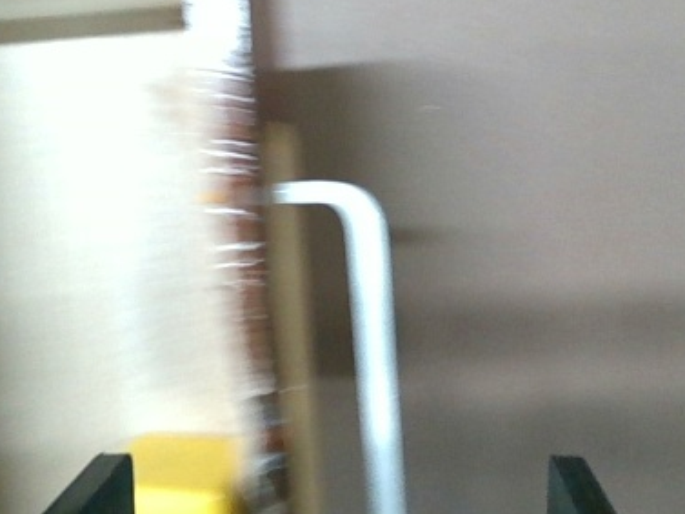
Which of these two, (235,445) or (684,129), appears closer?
(235,445)

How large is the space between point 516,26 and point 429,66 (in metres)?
0.050

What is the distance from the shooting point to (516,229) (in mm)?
375

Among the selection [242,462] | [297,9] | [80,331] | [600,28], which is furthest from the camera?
[297,9]

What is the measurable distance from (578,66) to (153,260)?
0.773 ft

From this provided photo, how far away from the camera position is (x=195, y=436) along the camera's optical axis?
266 millimetres

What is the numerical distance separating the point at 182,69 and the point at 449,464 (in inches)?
10.40

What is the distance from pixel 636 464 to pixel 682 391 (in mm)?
48

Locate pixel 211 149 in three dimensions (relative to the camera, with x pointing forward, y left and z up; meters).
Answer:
(0.229, 0.042, 0.035)

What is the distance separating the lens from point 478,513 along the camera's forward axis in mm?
405

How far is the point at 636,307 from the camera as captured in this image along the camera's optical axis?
0.371 metres

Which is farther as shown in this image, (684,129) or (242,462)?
(684,129)

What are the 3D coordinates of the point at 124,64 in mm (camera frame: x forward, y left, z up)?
(260, 80, 71)

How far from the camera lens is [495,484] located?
40.1 cm

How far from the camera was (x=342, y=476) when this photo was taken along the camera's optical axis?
415 millimetres

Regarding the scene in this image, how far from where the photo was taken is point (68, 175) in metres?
0.269

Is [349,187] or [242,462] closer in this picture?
[242,462]

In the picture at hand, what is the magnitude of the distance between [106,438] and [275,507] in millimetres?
87

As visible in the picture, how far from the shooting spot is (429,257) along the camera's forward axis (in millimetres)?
386

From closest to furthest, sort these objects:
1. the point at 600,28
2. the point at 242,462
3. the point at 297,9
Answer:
the point at 242,462 < the point at 600,28 < the point at 297,9

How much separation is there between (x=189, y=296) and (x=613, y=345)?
233mm

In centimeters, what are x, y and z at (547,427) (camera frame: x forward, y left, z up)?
(39.0, -11.4, -9.4)

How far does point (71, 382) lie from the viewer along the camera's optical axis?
281 millimetres
